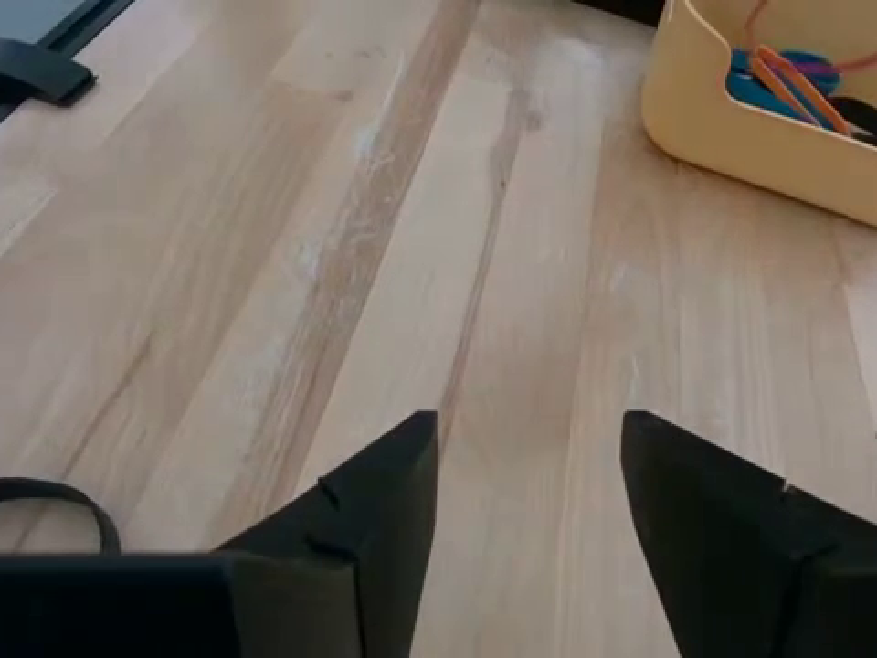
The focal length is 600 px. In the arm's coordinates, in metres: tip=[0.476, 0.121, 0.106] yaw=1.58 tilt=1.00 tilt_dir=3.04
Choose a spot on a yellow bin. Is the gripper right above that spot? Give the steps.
Yellow bin: pixel (793, 158)
Where the gripper would land: (446, 579)
Offset right in the image ≈ 0.177 m
Offset up in the image ≈ 0.212 m
Image right, in the arm's axes = (cos(yaw), sin(yaw)) = (cos(1.58), sin(1.58)) = (-0.009, 1.000)
Image up, in the arm's axes = (-sin(yaw), cos(yaw)) = (-1.000, -0.009)
Move = offset right * image right + offset up * image up = 0.177 * (-0.009, 1.000) + 0.212 * (-1.000, -0.009) = (-0.214, 0.175) m
Goal = tip + move = (0.476, 0.121) + (-0.214, 0.175) = (0.262, 0.296) m
Distance to move = sqrt((-0.214)^2 + 0.175^2) = 0.276 m
Lined up (within 0.02 m)? 0.276 >= 0.02, so no
